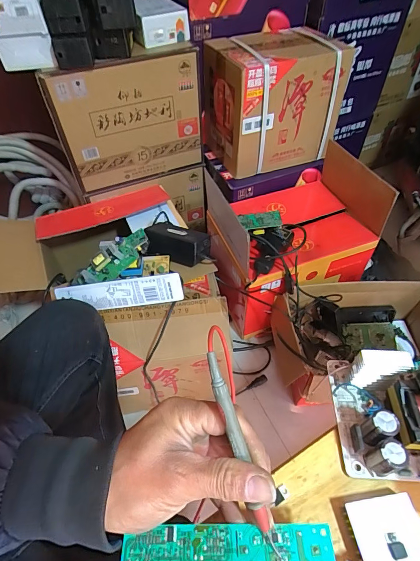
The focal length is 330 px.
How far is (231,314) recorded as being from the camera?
41.05 inches

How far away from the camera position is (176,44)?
31.75 inches

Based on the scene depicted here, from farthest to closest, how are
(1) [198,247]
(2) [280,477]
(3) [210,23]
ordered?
(3) [210,23]
(1) [198,247]
(2) [280,477]

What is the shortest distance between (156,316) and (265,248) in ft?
1.055

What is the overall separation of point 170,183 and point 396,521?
3.217 ft

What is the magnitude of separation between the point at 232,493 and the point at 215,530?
53 millimetres

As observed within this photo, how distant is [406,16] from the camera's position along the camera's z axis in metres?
0.998

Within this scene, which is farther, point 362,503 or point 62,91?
point 62,91

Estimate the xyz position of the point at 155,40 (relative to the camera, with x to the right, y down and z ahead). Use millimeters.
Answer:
(-132, -582, 807)

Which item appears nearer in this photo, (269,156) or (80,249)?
(269,156)

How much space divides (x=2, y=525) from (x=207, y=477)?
138 millimetres

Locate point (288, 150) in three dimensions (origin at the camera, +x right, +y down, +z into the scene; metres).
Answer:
(0.227, -0.372, 0.956)

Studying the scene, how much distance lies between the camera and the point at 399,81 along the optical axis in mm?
1214

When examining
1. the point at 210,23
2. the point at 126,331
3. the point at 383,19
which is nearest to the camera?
the point at 126,331

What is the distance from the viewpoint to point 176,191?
1091mm

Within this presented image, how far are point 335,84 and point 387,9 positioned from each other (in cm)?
33.0

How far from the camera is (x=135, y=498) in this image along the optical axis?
0.209m

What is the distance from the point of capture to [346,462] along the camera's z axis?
11.73 inches

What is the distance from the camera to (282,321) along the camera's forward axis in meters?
0.812

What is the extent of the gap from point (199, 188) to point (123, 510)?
1015 millimetres

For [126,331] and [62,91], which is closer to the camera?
[126,331]

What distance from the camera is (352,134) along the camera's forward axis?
1.236m

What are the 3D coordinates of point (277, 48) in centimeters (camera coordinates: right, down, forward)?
(17.3, -58.9, 84.7)
